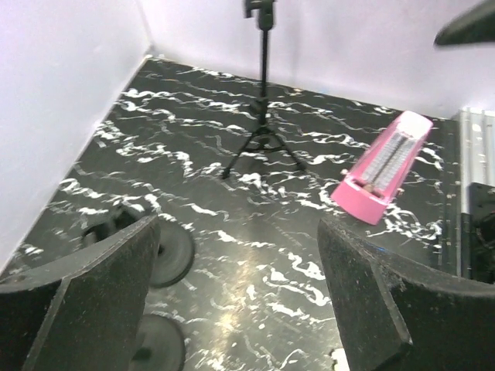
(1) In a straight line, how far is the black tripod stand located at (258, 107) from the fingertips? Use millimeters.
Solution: 341 mm
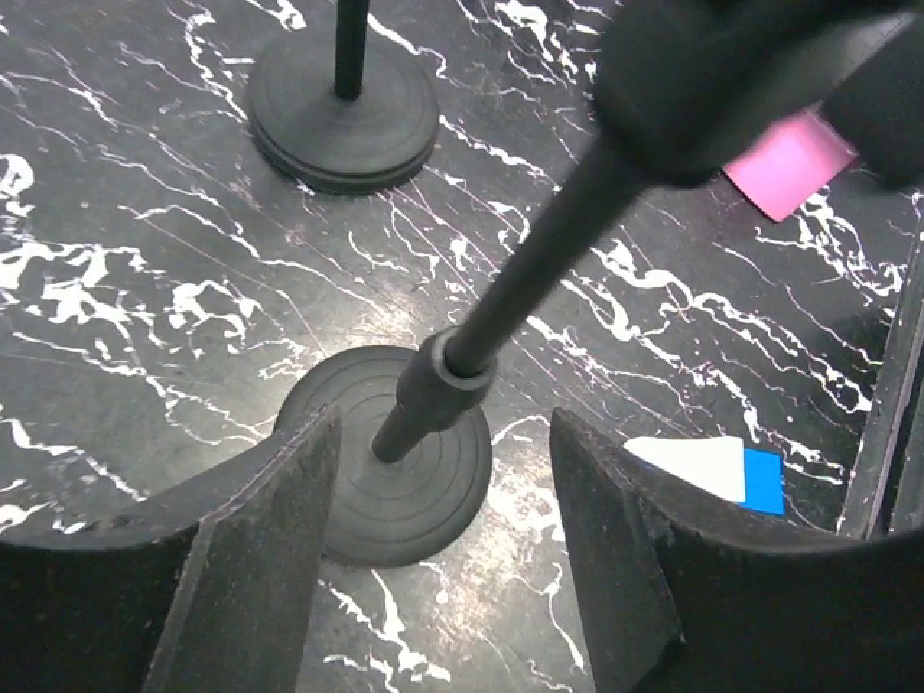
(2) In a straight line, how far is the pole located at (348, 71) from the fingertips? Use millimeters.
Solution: 242 mm
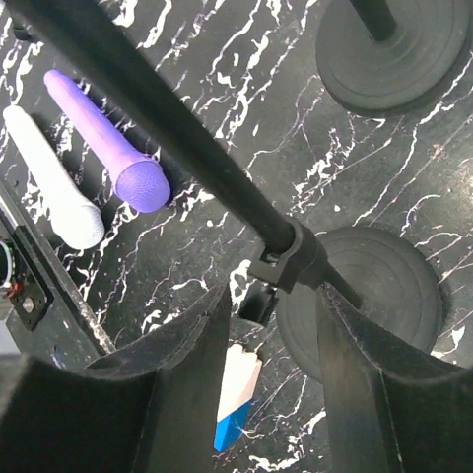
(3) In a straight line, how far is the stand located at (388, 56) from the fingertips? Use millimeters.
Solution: 201 mm
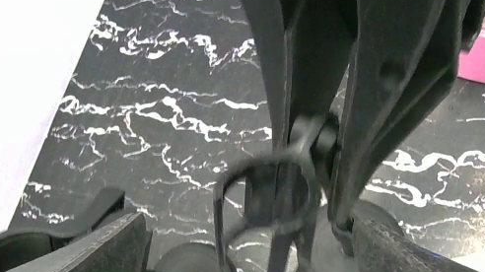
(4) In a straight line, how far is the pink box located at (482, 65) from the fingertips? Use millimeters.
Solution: 405 mm
